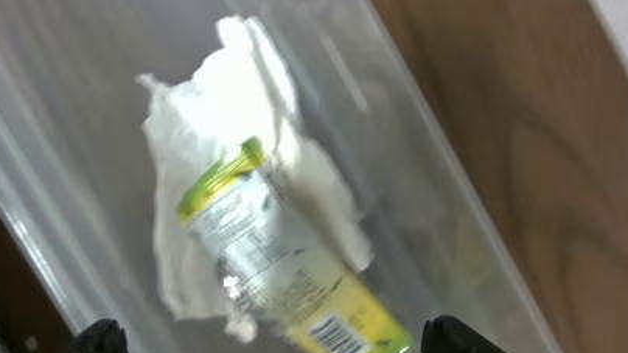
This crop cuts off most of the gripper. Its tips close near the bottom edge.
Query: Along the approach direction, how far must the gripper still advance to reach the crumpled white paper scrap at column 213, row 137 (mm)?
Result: 143
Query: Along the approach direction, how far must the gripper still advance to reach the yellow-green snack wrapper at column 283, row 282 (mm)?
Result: 108
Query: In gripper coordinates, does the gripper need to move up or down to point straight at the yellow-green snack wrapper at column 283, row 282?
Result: down
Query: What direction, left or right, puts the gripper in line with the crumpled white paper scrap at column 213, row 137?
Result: left
